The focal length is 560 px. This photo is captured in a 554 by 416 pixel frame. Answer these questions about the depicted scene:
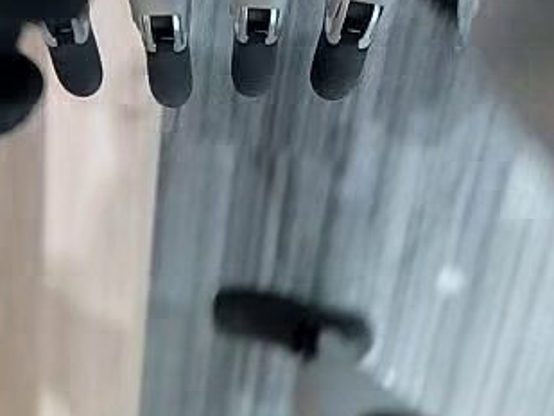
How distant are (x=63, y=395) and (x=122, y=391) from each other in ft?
0.220

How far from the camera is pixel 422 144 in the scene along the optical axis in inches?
23.68

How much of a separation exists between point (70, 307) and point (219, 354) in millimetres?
184

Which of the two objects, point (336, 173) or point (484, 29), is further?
point (336, 173)

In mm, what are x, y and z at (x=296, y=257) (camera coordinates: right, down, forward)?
(19, 53, 627)

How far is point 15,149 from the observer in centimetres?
52.9

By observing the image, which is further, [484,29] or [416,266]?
[416,266]

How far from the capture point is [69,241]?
21.77 inches

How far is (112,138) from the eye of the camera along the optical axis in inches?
20.93

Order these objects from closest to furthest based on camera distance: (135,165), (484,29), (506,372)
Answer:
(484,29), (135,165), (506,372)

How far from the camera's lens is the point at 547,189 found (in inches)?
24.03

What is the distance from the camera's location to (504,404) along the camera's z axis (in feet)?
2.171

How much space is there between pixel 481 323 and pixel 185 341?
31.5cm

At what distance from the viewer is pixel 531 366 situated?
0.653m

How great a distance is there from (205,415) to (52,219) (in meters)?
0.304

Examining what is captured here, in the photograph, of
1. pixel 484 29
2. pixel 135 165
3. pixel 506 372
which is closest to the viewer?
pixel 484 29

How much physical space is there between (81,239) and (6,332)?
0.146 m

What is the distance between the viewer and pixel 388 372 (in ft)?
2.150

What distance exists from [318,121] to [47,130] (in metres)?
0.275

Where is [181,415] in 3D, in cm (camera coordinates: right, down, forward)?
(-11.5, 25.2, 66.9)

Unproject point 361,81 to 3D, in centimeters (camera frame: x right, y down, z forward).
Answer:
(7.9, -12.5, 58.8)

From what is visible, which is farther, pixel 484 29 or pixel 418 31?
pixel 418 31

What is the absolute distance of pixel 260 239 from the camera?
62.3 cm
